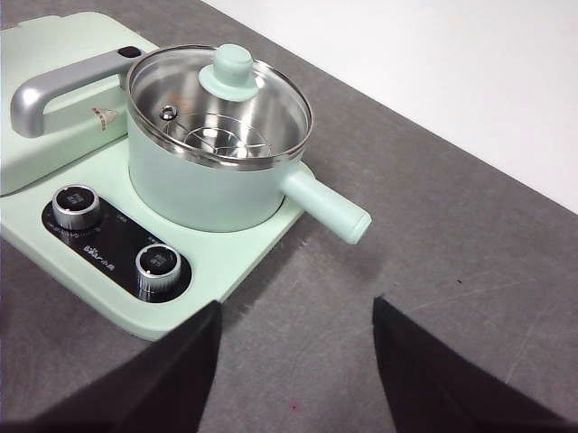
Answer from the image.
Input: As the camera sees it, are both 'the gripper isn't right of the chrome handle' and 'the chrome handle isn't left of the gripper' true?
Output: no
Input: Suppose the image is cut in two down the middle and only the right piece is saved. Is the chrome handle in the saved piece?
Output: no
